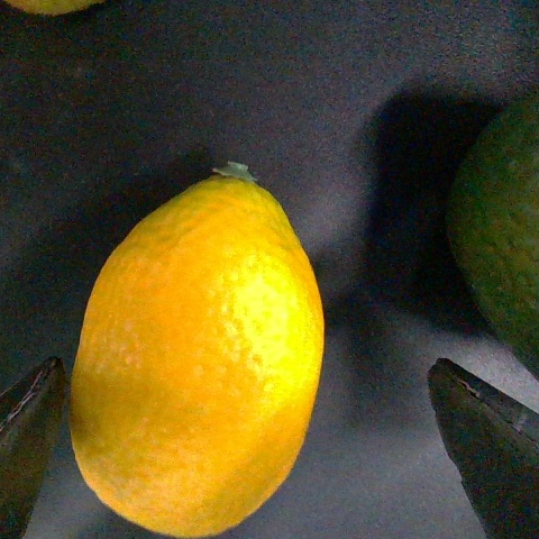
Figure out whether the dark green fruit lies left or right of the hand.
right

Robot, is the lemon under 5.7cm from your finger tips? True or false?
true

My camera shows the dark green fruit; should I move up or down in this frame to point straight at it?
up

